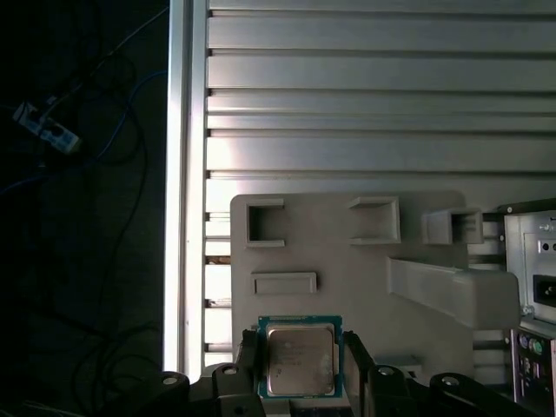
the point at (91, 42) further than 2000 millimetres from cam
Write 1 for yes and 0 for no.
0
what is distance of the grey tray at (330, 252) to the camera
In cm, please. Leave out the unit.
31.2
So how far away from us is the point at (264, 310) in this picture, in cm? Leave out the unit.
30.7
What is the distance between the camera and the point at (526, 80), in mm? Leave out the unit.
333
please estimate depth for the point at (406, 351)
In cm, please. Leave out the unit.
30.9
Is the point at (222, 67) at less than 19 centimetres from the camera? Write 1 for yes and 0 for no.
0
